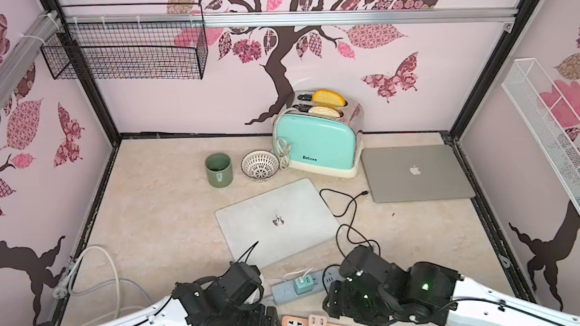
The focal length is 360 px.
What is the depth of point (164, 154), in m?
1.196
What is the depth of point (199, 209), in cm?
105.2
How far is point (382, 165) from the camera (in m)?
1.144
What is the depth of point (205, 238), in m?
0.989
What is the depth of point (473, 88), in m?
1.127
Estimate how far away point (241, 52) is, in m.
1.047
